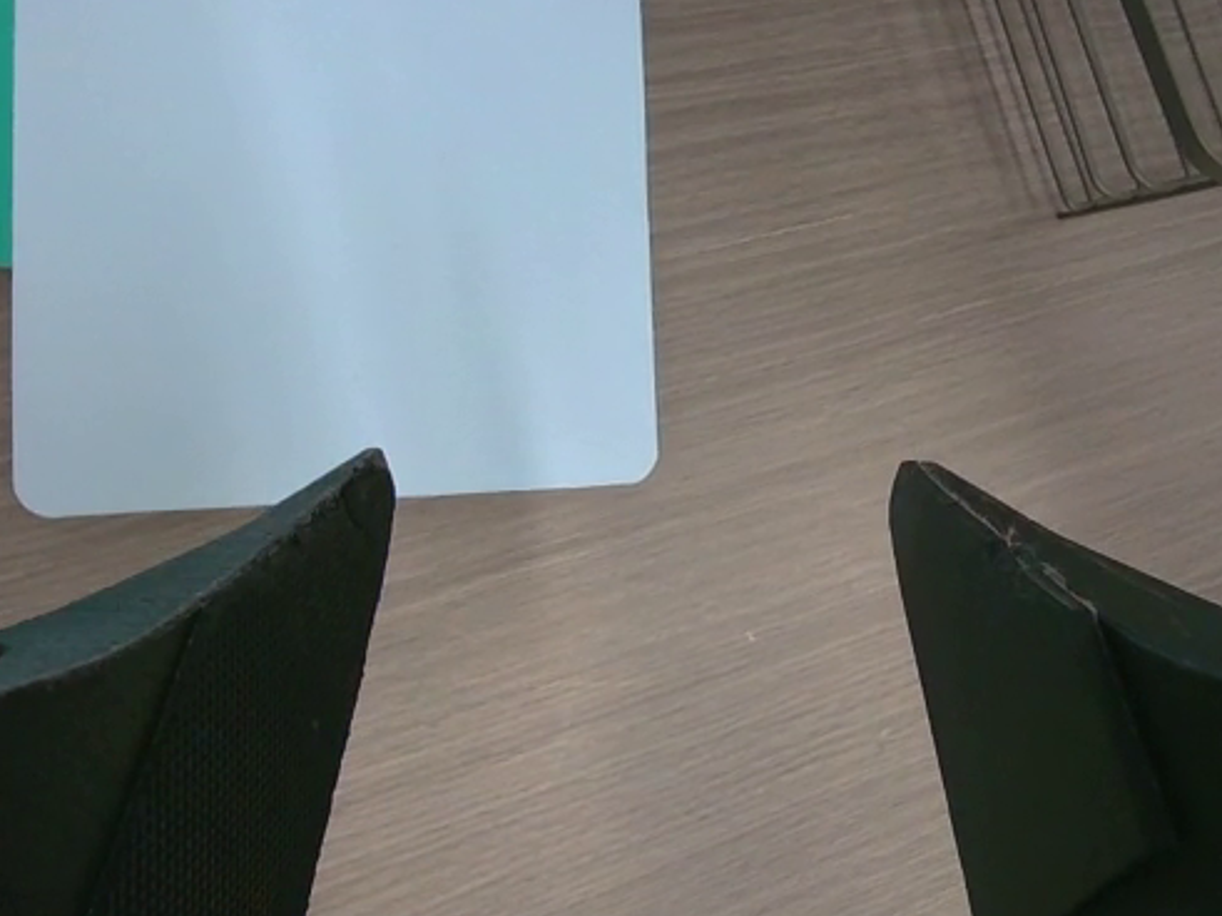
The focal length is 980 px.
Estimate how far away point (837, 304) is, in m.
0.418
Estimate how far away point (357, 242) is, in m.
0.353
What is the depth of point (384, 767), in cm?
34.3
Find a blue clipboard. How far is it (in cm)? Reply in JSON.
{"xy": [324, 128], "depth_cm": 35.3}
